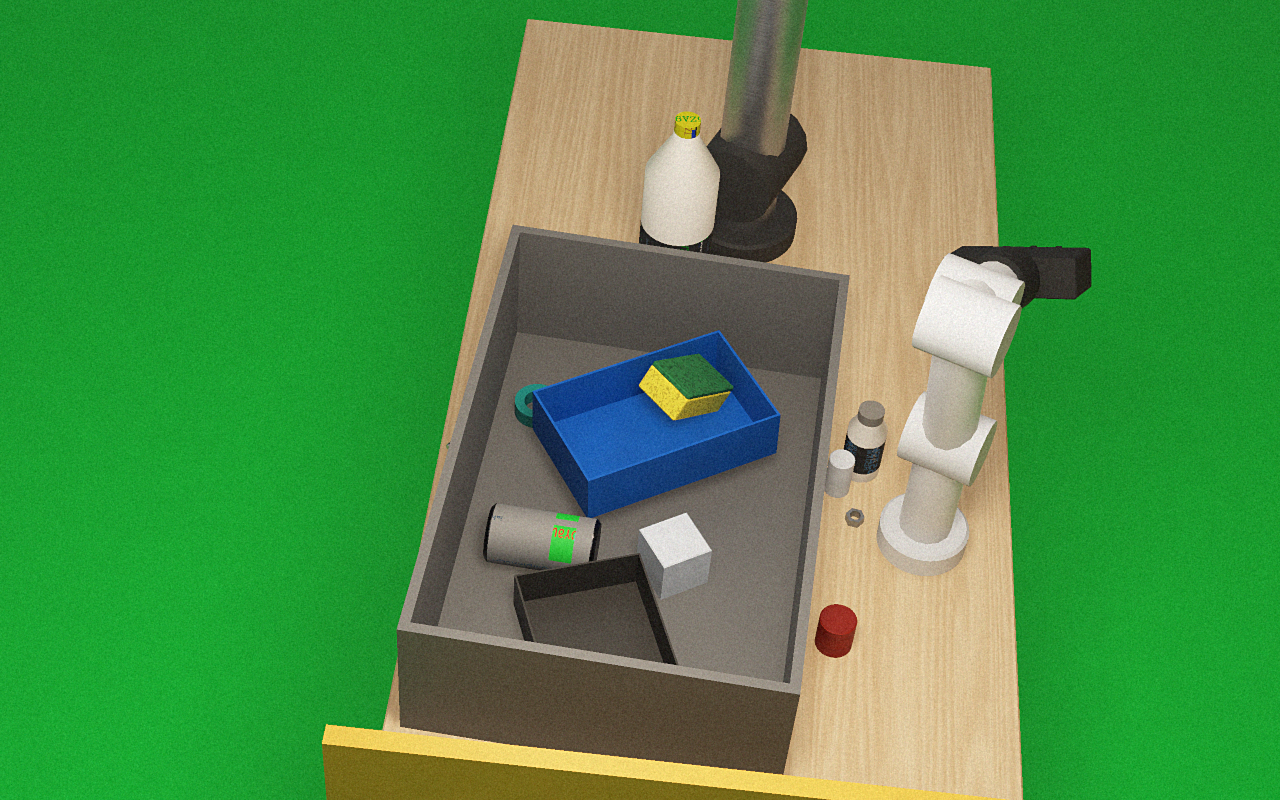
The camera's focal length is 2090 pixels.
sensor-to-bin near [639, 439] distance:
241cm
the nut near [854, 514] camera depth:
241cm
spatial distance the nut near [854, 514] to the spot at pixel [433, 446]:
120cm
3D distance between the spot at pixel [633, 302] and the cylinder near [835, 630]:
50cm
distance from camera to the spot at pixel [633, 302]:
251cm
